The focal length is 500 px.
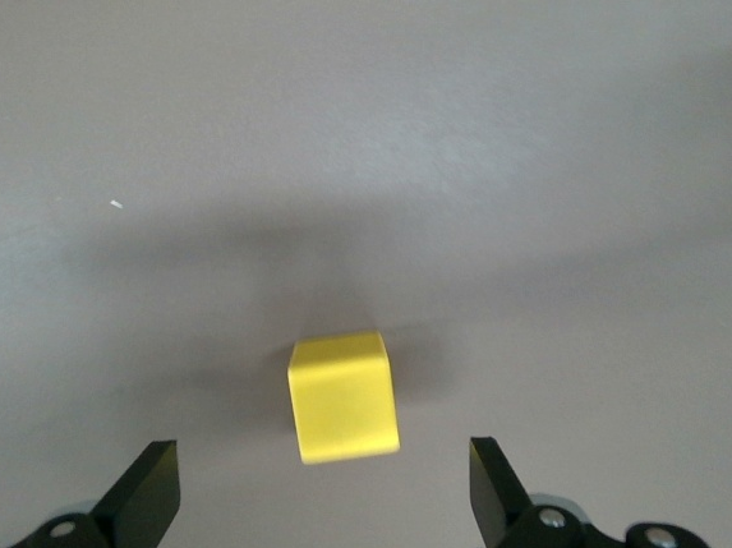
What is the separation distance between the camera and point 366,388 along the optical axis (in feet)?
0.805

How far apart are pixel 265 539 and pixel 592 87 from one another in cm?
32.6

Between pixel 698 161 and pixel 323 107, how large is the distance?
212 millimetres

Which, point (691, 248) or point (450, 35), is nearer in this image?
point (450, 35)

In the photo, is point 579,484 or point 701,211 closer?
point 701,211

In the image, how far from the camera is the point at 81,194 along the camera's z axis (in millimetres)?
266

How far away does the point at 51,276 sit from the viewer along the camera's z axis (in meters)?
0.273

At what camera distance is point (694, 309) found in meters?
0.293

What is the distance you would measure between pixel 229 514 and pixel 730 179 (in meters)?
0.353

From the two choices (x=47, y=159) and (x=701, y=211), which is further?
(x=701, y=211)

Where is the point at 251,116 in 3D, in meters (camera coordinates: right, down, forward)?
(-0.062, -0.085, 0.264)

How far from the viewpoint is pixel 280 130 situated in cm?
26.6

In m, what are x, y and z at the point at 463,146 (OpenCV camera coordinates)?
(0.053, -0.070, 0.272)

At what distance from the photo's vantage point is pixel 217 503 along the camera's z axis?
29.9 centimetres

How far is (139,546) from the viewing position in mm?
122

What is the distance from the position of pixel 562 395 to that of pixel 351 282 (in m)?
0.144

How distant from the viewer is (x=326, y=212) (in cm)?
27.4

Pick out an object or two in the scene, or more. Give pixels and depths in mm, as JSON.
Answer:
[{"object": "block", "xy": [344, 397], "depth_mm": 246}]
